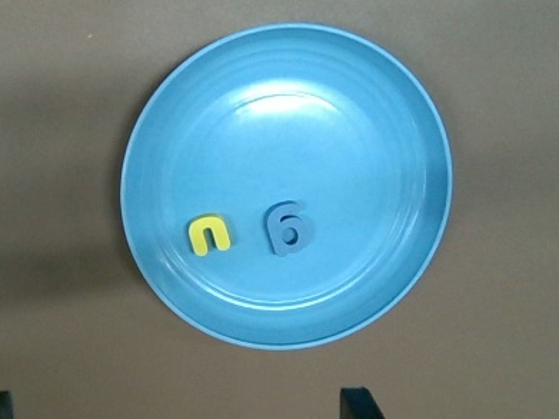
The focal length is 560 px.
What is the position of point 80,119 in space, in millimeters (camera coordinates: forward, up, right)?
(319, 54, -119)

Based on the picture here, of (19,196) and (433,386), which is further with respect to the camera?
(433,386)

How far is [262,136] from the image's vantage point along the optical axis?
33.7 cm

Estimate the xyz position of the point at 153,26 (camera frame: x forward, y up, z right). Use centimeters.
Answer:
(31.3, 10.7, -7.3)

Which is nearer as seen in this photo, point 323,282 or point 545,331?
point 323,282

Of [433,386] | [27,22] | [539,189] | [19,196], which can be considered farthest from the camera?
[433,386]

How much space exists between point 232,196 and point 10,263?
0.480ft

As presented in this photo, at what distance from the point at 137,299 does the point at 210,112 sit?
0.427ft

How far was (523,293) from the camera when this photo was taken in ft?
1.325

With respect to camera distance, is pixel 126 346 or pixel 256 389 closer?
pixel 126 346

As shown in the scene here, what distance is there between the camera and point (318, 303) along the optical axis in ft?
1.200

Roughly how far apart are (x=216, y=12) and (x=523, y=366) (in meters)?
0.327

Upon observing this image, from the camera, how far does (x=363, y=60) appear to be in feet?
1.064

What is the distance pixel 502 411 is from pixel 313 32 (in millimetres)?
308

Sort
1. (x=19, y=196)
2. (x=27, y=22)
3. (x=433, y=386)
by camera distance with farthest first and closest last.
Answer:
(x=433, y=386), (x=19, y=196), (x=27, y=22)

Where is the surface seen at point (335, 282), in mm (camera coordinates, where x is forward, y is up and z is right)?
(368, -47, 35)

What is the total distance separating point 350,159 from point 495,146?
9.7 cm

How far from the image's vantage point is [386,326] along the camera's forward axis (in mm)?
392

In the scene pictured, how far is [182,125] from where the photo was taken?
32.3 centimetres

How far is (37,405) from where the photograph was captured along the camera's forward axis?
36.0cm

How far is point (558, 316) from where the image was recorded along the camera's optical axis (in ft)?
1.357

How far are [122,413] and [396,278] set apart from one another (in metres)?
0.206

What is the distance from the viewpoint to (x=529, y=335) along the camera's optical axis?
1.357 ft
